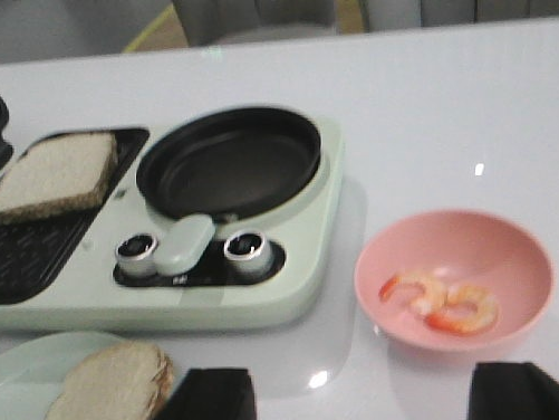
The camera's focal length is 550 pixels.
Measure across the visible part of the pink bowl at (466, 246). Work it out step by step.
Physical size ≈ 12.8 cm
Edges: (356, 266), (550, 296)
Size in pixels = sqrt((550 - 356)^2 + (296 - 266)^2) = 196 px
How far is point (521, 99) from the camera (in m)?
0.616
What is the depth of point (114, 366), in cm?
38.1
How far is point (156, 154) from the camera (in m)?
0.503
